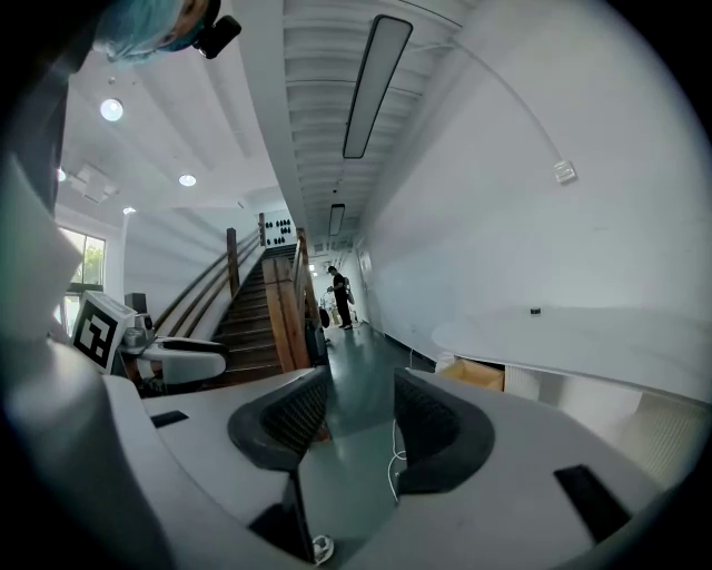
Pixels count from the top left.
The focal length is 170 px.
Q: Range to the surface at (274, 232) (m)? Roughly is fine. Use a full sentence.
A: The surface at (274, 232) is at a depth of 5.4 m.
Q: Camera-wise, the drawer at pixel (480, 373) or the surface at (230, 261), which is closer? Use a full sentence.
A: Comparing the drawer at pixel (480, 373) and the surface at (230, 261), the smaller distance from the camera belongs to the drawer at pixel (480, 373).
Q: Find the depth of the surface at (214, 231). Answer in m. Roughly is fine. Use a full sentence.
A: The camera sees the surface at (214, 231) at a depth of 2.4 m.
Q: From this vantage point, how far off is the surface at (221, 258) (m)? Roughly is fine. Use a full sentence.
A: From where the picture was taken, the surface at (221, 258) is about 2.5 m away.
